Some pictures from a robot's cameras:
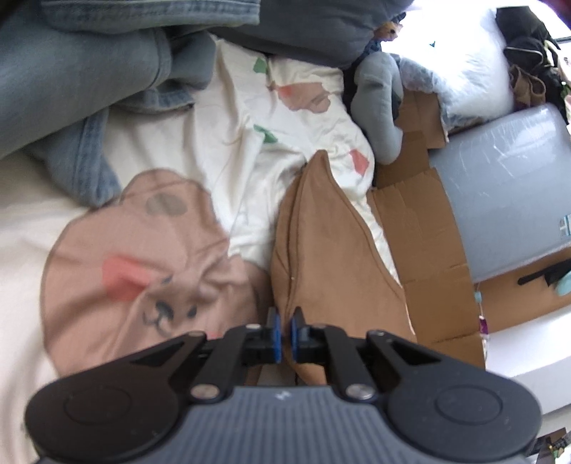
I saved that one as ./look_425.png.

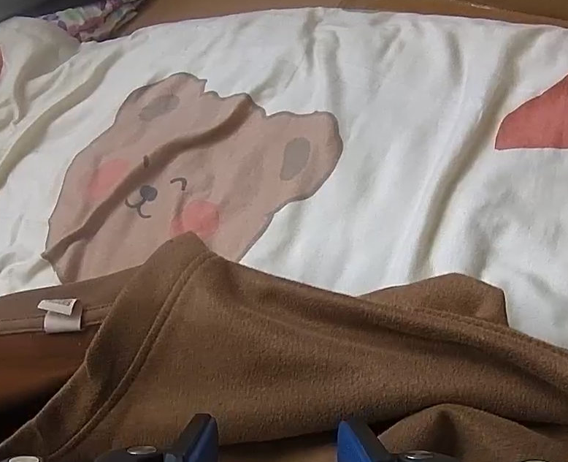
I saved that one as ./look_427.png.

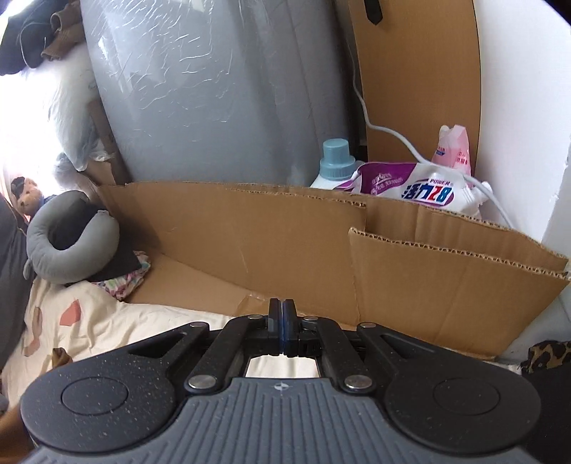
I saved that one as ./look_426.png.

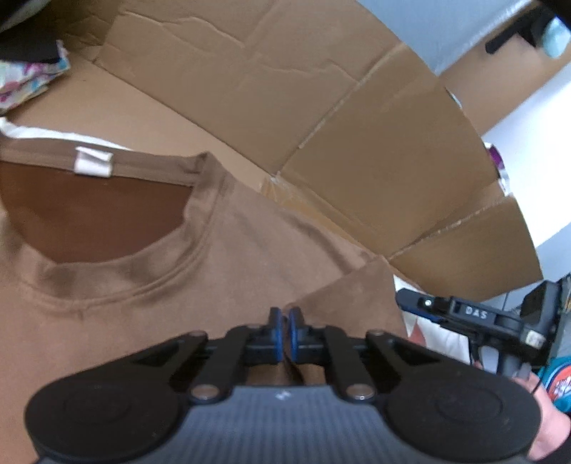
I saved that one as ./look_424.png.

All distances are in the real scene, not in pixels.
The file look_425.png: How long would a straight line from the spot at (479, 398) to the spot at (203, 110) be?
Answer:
Approximately 29.9 centimeters.
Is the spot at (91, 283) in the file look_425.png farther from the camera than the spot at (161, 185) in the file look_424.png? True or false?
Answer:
False.
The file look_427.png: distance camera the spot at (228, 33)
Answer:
Approximately 44.2 centimeters.
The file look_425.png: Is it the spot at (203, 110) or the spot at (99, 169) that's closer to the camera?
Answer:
The spot at (99, 169).
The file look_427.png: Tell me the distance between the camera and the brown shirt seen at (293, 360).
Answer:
Approximately 17.9 centimeters.
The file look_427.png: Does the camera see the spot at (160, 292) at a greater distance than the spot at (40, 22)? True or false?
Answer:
False.
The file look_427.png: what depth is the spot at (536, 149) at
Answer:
Approximately 26.9 centimeters.
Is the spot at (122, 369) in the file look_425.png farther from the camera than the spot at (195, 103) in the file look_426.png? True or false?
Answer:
False.
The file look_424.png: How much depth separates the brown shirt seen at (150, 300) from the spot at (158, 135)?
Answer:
Approximately 10.5 centimeters.
